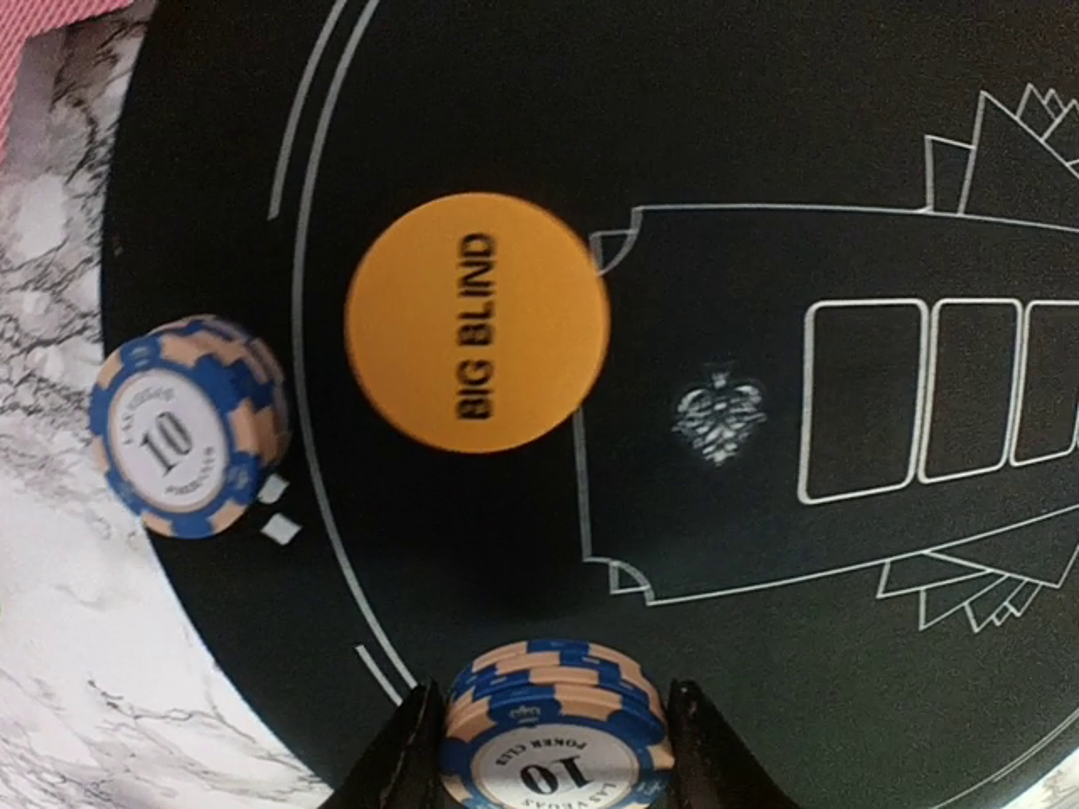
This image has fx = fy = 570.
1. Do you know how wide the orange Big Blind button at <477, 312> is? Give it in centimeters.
5.0 centimeters
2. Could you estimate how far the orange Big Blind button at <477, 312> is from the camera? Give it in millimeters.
103 millimeters
